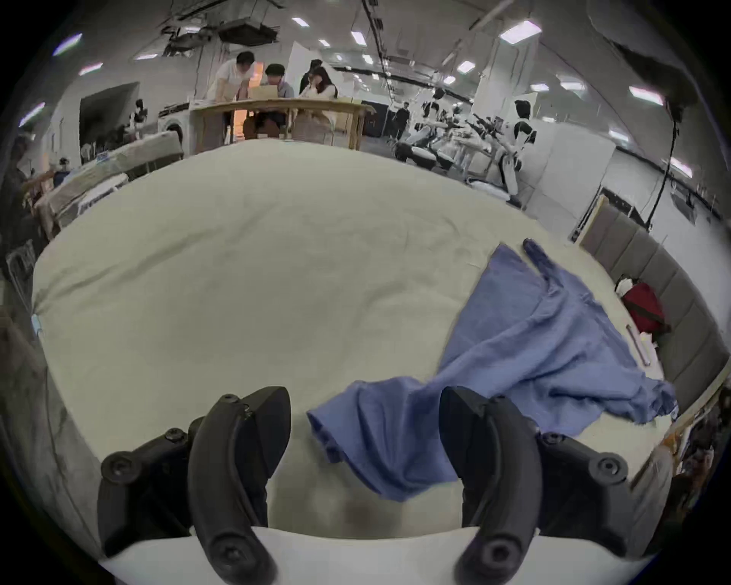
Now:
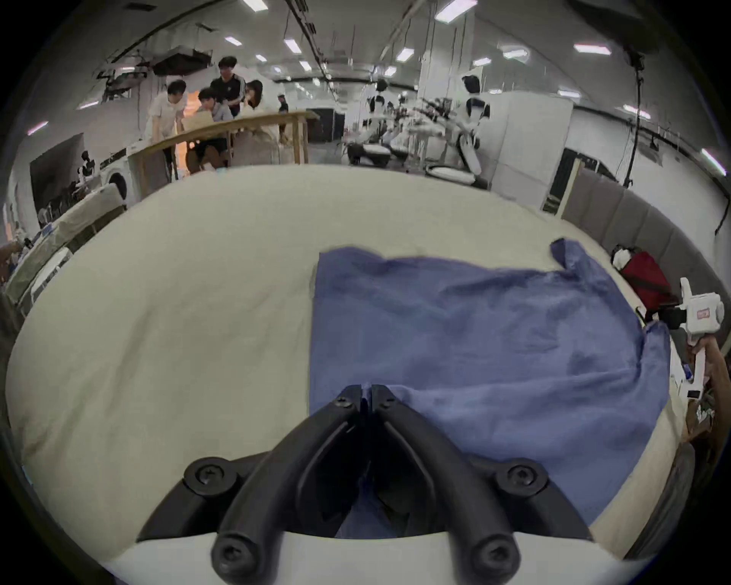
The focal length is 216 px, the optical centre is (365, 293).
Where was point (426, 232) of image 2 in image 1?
[454, 212]
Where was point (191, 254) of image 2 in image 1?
[292, 185]
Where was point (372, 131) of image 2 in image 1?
[422, 135]
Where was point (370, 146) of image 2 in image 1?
[417, 149]
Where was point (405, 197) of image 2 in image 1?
[443, 191]
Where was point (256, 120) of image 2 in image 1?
[318, 104]
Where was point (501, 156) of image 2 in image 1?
[540, 183]
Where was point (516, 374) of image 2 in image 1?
[497, 282]
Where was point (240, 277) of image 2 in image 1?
[335, 201]
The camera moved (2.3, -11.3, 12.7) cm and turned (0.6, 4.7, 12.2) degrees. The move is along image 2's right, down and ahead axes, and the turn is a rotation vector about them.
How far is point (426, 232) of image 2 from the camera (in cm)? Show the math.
Match in image 1: (454, 212)
Lens distortion: too large to triangulate
Estimated depth ≈ 32.5 cm
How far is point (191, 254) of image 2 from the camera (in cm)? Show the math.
Match in image 1: (292, 185)
Lens distortion: too large to triangulate
Estimated depth ≈ 22.3 cm
